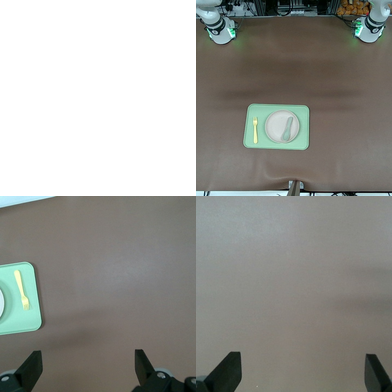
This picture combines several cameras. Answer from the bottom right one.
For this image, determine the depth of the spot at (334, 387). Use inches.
From the viewpoint of this photo, the spot at (334, 387) is 26.1 in away.
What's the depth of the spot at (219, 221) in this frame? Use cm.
The distance between the lens and the spot at (219, 221) is 58.6 cm.
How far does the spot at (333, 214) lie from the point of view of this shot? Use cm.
The estimated depth of the spot at (333, 214) from the camera is 54.8 cm.
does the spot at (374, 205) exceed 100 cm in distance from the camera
no
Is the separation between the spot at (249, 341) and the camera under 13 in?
no
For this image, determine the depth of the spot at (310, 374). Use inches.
The camera sees the spot at (310, 374) at a depth of 26.1 in.
